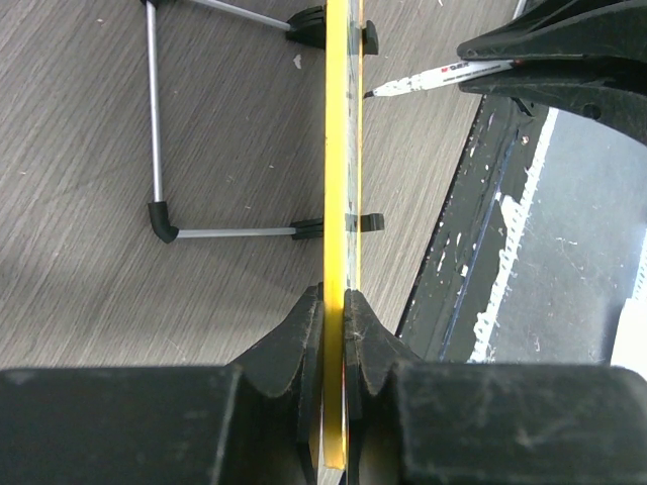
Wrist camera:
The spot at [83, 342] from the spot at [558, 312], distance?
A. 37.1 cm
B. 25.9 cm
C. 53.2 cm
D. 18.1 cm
C. 53.2 cm
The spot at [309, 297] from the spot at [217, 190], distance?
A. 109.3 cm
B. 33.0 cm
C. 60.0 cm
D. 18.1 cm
D. 18.1 cm
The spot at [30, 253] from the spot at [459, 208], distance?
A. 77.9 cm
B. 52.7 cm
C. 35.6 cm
C. 35.6 cm
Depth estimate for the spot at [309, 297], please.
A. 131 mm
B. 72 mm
A. 131 mm
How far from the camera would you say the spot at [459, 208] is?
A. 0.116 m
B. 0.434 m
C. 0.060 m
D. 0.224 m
B. 0.434 m
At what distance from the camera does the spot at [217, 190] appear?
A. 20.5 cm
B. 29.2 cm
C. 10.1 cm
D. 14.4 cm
B. 29.2 cm
